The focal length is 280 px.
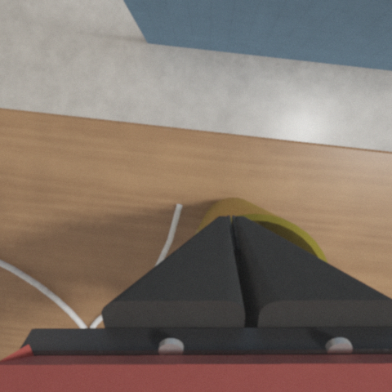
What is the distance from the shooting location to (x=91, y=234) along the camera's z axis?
0.810 feet

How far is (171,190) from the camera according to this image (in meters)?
0.238

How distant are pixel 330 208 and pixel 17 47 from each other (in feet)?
4.125

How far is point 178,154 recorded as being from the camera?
23.3 cm

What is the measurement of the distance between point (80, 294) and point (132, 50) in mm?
1007

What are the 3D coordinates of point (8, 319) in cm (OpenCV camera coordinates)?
(-17.1, 11.3, 26.3)

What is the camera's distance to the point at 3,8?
1039mm

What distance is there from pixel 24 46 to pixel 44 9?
0.148 metres

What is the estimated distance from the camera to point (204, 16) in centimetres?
77.3

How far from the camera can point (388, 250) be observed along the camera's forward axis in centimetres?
23.6

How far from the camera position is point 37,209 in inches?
9.68

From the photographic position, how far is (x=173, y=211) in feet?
0.789

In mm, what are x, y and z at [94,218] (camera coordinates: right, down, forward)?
(-87, 19, 245)

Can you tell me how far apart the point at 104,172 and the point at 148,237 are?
0.066 metres

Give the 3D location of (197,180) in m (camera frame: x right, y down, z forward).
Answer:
(0.001, -0.013, 0.235)

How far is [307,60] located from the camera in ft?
3.305
